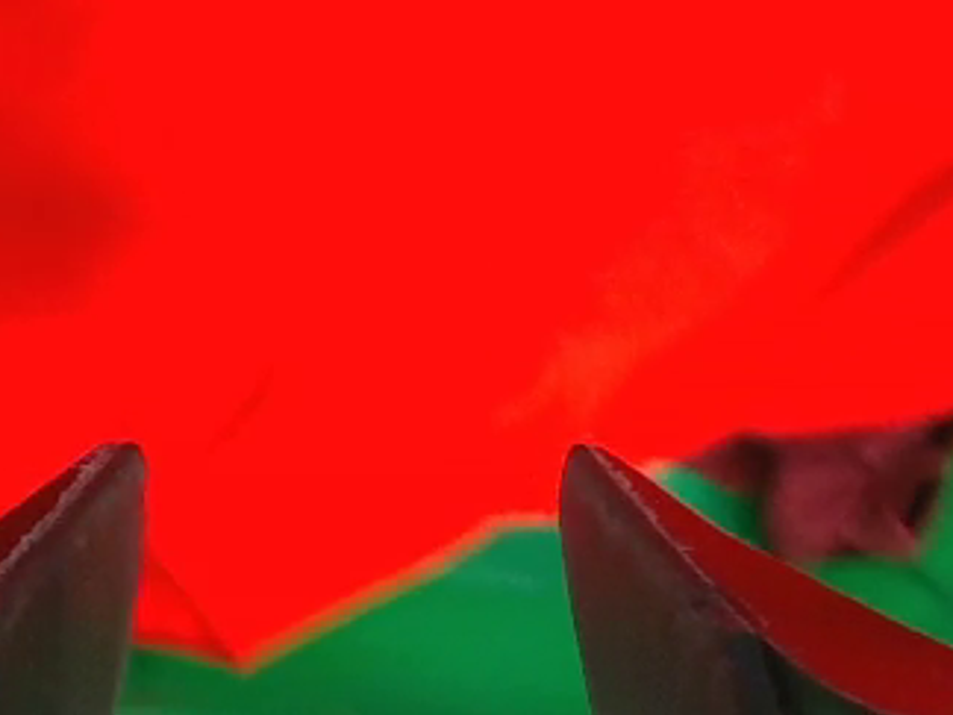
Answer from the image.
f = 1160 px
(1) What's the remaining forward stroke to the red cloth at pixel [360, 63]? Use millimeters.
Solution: 58 millimeters
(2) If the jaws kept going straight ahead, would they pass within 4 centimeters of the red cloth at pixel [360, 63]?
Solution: yes
